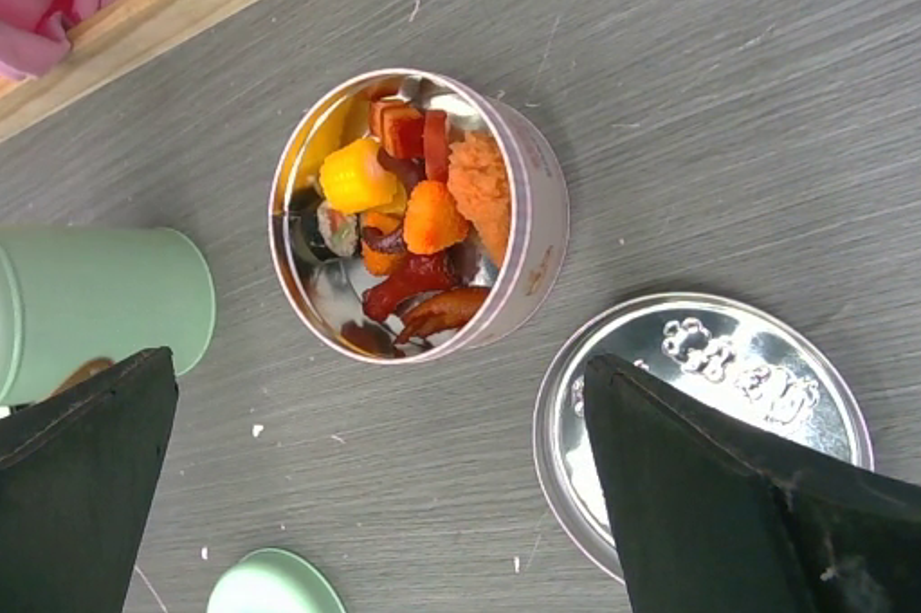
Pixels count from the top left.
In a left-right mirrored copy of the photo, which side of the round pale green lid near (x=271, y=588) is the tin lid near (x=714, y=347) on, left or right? left
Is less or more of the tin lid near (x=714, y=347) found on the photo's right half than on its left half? more
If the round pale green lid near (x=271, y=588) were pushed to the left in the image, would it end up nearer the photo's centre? no
